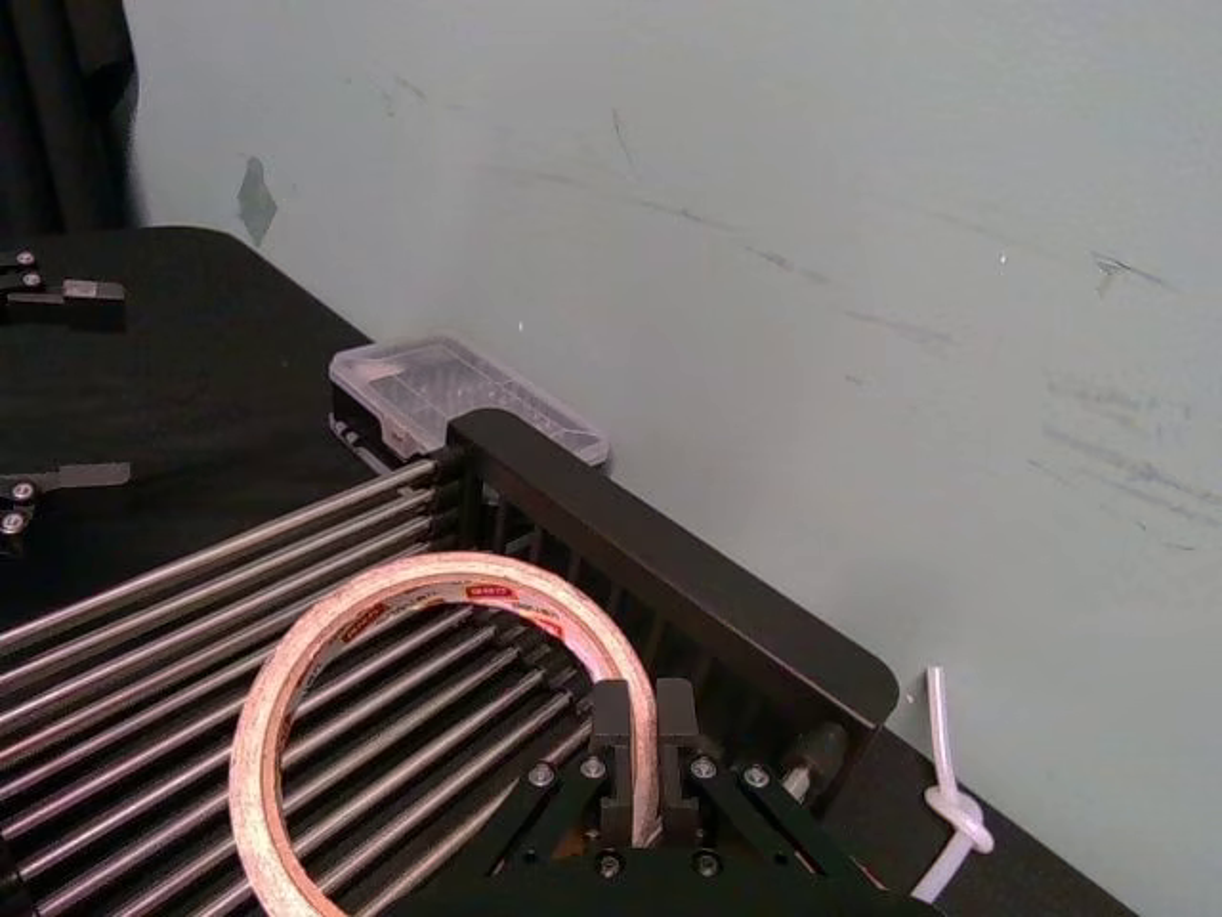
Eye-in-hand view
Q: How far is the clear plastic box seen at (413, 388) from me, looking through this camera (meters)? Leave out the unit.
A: 0.428
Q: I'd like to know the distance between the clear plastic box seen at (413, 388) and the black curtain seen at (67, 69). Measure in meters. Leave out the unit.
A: 0.602
